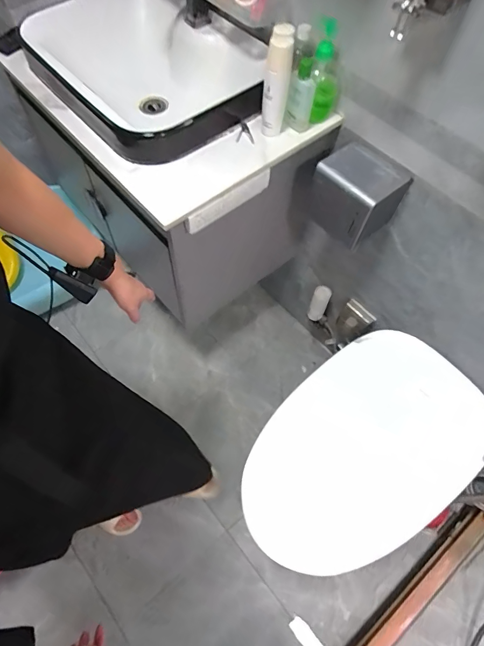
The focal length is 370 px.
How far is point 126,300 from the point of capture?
615 millimetres

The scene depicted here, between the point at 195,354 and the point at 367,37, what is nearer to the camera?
the point at 367,37

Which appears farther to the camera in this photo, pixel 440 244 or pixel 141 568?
pixel 141 568

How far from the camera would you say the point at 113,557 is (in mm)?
1091

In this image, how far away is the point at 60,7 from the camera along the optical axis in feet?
3.229

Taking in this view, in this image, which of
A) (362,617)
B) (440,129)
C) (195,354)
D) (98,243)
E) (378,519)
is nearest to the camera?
(98,243)

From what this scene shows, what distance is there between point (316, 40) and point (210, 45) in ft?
0.974

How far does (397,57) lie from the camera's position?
69.8cm

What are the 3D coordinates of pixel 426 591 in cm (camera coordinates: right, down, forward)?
(53.7, 79.1, 109.0)

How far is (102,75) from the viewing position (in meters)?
1.042

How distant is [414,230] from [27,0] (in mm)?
1124

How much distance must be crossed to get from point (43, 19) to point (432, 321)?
1.280 metres

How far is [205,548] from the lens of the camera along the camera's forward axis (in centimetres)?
111.7

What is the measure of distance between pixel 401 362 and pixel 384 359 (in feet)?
0.126

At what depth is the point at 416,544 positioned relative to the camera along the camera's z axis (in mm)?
1159

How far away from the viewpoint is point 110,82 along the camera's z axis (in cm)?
104.4

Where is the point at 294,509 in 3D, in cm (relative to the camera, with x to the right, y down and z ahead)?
(11.7, 43.0, 84.0)

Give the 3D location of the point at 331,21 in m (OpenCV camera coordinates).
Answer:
(0.159, -0.545, 0.730)

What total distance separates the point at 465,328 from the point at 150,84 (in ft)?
3.381

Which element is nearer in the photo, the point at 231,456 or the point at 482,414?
the point at 482,414

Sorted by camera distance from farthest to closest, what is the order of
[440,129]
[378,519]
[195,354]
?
[195,354] > [378,519] > [440,129]

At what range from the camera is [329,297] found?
47.59 inches

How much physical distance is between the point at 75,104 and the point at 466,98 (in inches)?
28.93
